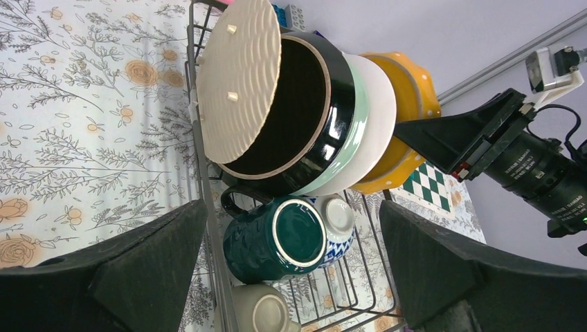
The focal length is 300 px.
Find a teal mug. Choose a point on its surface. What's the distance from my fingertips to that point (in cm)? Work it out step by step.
Where the fingertips would meet: at (290, 206), depth ≈ 14.9 cm
Teal mug: at (275, 233), depth ≈ 28.3 cm
Forward = object depth - fingertip depth = 28.3 - 14.9 = 13.4 cm
Right of the fingertips ≈ -1.6 cm
Down from the fingertips ≈ 4.2 cm
Distance = √(forward² + right² + down²) = √(13.4² + (-1.6)² + 4.2²) = 14.1 cm
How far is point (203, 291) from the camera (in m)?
0.330
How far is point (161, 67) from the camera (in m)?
0.407
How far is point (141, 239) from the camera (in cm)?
9.1
